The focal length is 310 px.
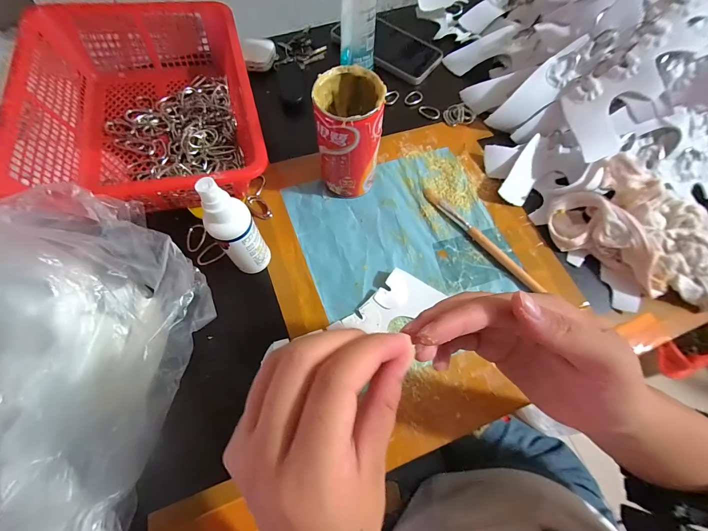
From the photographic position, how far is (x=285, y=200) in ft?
1.202

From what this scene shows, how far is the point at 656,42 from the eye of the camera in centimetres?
32.8

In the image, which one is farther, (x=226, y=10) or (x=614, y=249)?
(x=226, y=10)

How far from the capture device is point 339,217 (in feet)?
1.169

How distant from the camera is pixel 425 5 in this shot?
1.433 feet

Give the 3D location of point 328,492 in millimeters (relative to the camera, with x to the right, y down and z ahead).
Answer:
(-9, 83, 112)

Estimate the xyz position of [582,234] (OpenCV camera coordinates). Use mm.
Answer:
(244, -33, 329)

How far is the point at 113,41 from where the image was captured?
39.5cm

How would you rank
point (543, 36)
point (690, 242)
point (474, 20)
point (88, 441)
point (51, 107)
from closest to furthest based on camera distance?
point (88, 441), point (690, 242), point (51, 107), point (543, 36), point (474, 20)

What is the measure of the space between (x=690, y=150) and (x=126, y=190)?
0.595 m

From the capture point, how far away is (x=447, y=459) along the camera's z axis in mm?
416

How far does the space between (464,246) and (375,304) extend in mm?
123

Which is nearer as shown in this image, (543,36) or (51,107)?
(51,107)

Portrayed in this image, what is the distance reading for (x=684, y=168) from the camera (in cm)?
34.2

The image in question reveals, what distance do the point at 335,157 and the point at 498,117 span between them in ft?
0.756

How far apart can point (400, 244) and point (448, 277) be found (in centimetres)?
6.3

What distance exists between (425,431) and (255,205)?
0.297m

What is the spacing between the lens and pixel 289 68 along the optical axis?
1.439ft

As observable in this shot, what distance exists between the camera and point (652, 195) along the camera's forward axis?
12.00 inches

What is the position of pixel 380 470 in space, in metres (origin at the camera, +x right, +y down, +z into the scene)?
(0.012, 0.094, 0.141)

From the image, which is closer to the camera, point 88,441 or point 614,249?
point 88,441

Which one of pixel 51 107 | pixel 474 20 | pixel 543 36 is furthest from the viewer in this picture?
pixel 474 20

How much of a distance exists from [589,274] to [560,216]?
70 millimetres
